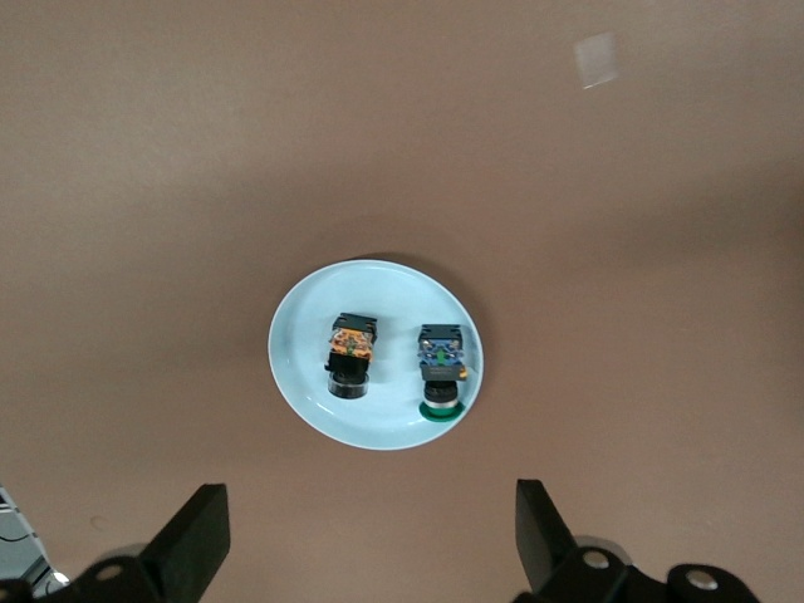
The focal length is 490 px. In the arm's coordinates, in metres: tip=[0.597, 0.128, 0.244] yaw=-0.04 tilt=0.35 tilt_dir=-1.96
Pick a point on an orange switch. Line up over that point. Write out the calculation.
Orange switch: pixel (353, 353)
Going straight down, the gripper lands at: (431, 258)
Offset right in the picture ≈ -0.060 m
Offset up in the picture ≈ -0.071 m
Picture right, in the arm's axes = (cos(yaw), sin(yaw)) = (cos(-0.04), sin(-0.04)) = (0.999, -0.040)
Picture up, in the arm's axes = (-sin(yaw), cos(yaw)) = (0.040, 0.999)
Move = offset right × picture right + offset up × picture up = -0.060 × (0.999, -0.040) + (-0.071) × (0.040, 0.999) = (-0.063, -0.069) m
Goal = tip + move = (0.597, 0.128) + (-0.063, -0.069) = (0.534, 0.059) m
Length of the move = √((-0.063)² + (-0.069)²) = 0.093 m
Lined up to begin with (within 0.02 m)? 0.093 ≥ 0.02, so no
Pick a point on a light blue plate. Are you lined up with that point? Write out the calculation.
Light blue plate: pixel (303, 377)
Going straight down, the gripper lands at: (431, 258)
Offset right in the picture ≈ -0.115 m
Offset up in the picture ≈ -0.114 m
Picture right, in the arm's axes = (cos(yaw), sin(yaw)) = (cos(-0.04), sin(-0.04)) = (0.999, -0.040)
Picture up, in the arm's axes = (-sin(yaw), cos(yaw)) = (0.040, 0.999)
Move = offset right × picture right + offset up × picture up = -0.115 × (0.999, -0.040) + (-0.114) × (0.040, 0.999) = (-0.119, -0.109) m
Goal = tip + move = (0.597, 0.128) + (-0.119, -0.109) = (0.478, 0.019) m
Length of the move = √((-0.119)² + (-0.109)²) = 0.161 m
Lined up (within 0.02 m)? 0.161 ≥ 0.02, so no
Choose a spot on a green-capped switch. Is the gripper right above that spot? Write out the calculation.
Green-capped switch: pixel (442, 367)
Going straight down, the gripper lands at: (431, 258)
Offset right in the picture ≈ 0.012 m
Offset up in the picture ≈ -0.082 m
Picture right, in the arm's axes = (cos(yaw), sin(yaw)) = (cos(-0.04), sin(-0.04)) = (0.999, -0.040)
Picture up, in the arm's axes = (-sin(yaw), cos(yaw)) = (0.040, 0.999)
Move = offset right × picture right + offset up × picture up = 0.012 × (0.999, -0.040) + (-0.082) × (0.040, 0.999) = (0.009, -0.082) m
Goal = tip + move = (0.597, 0.128) + (0.009, -0.082) = (0.606, 0.046) m
Length of the move = √(0.009² + (-0.082)²) = 0.082 m
Lined up (within 0.02 m)? 0.082 ≥ 0.02, so no
